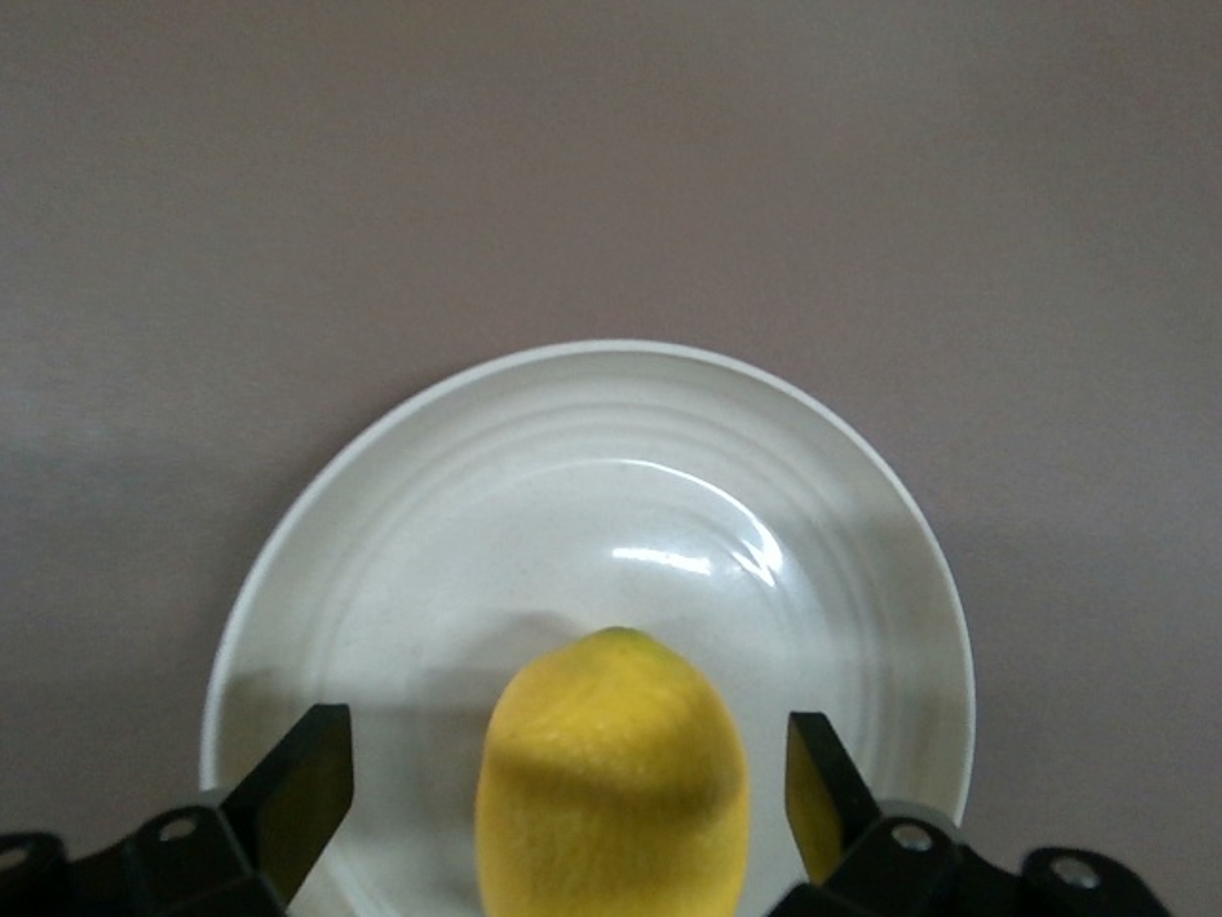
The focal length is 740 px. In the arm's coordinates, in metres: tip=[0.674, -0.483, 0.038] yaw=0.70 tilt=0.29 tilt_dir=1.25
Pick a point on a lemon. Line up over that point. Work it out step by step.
Lemon: at (611, 784)
Going straight down, the gripper lands at: (570, 746)
Error right in the image ≈ 0.005 m
Error up in the image ≈ -0.002 m
Image right, in the arm's axes = (cos(yaw), sin(yaw)) = (cos(0.70), sin(0.70)) = (0.765, 0.644)
Image up, in the arm's axes = (-sin(yaw), cos(yaw)) = (-0.644, 0.765)
Move = error right × image right + error up × image up = 0.005 × (0.765, 0.644) + (-0.002) × (-0.644, 0.765) = (0.005, 0.002) m
Target = tip + move = (0.674, -0.483) + (0.005, 0.002) = (0.679, -0.481) m
Length of the move = √(0.005² + 0.002²) = 0.005 m
Lined up already (within 0.02 m)? 0.005 < 0.02, so yes
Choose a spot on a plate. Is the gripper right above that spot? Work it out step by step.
Plate: at (575, 440)
Going straight down, the gripper lands at: (570, 746)
Error right in the image ≈ 0.007 m
Error up in the image ≈ 0.071 m
Image right, in the arm's axes = (cos(yaw), sin(yaw)) = (cos(0.70), sin(0.70)) = (0.765, 0.644)
Image up, in the arm's axes = (-sin(yaw), cos(yaw)) = (-0.644, 0.765)
Move = error right × image right + error up × image up = 0.007 × (0.765, 0.644) + 0.071 × (-0.644, 0.765) = (-0.040, 0.059) m
Target = tip + move = (0.674, -0.483) + (-0.040, 0.059) = (0.634, -0.424) m
Length of the move = √((-0.040)² + 0.059²) = 0.071 m
Lined up (within 0.02 m)? 0.071 ≥ 0.02, so no
